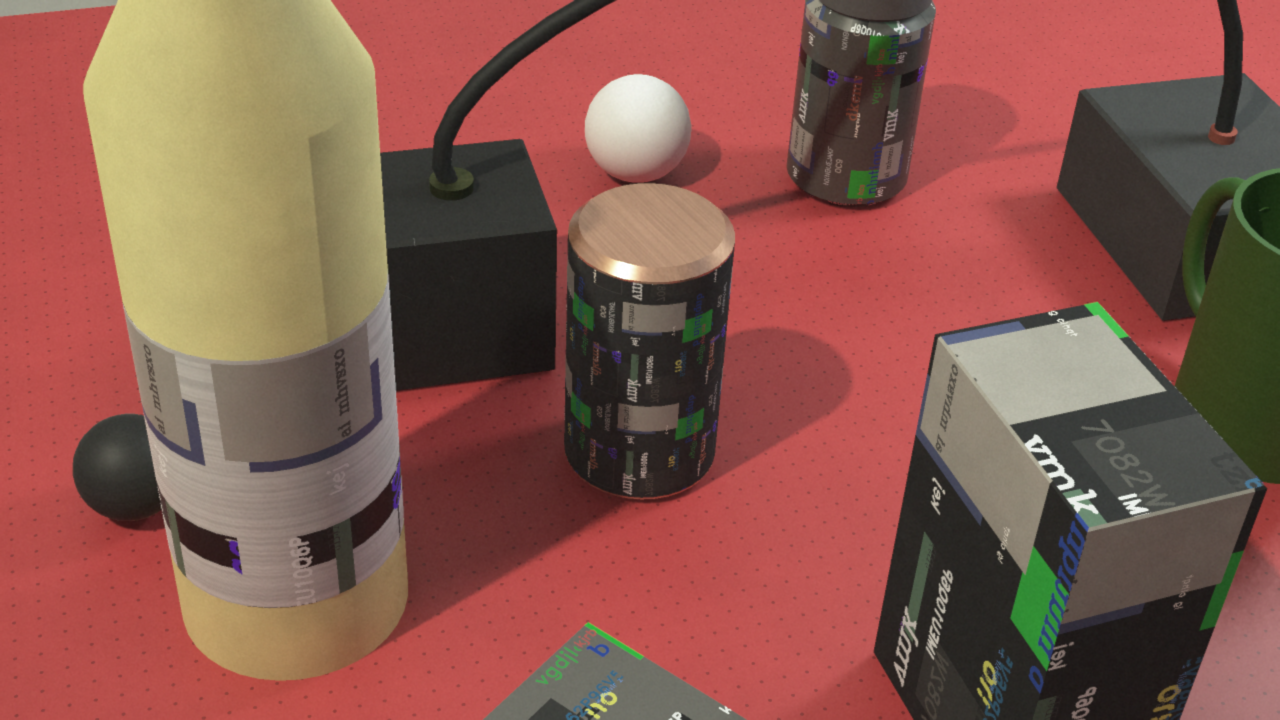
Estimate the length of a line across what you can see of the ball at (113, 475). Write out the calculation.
Actual size ≈ 4.1 cm
Opposite edges: (103, 420), (122, 520)
Size in the image = √((122 − 103)² + (520 − 420)²) = 102 px
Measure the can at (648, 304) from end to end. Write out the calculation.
Actual size ≈ 13.3 cm
Opposite edges: (640, 499), (653, 184)
Size in the image = √((653 − 640)² + (499 − 184)²) = 315 px
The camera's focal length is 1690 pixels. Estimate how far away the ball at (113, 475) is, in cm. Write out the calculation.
Distance = focal length × actual size ÷ size in the image = 1690 × 4.1 ÷ 102 = 67.9 cm
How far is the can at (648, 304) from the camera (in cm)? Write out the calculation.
Distance = focal length × actual size ÷ size in the image = 1690 × 13.3 ÷ 315 = 71.4 cm
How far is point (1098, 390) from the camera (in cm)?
53.7
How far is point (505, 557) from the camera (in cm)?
68.9
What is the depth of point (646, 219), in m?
0.666
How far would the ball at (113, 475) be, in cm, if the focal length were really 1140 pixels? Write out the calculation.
Distance = focal length × actual size ÷ size in the image = 1140 × 4.1 ÷ 102 = 45.8 cm
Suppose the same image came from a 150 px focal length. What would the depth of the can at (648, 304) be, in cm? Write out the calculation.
Distance = focal length × actual size ÷ size in the image = 150 × 13.3 ÷ 315 = 6.3 cm
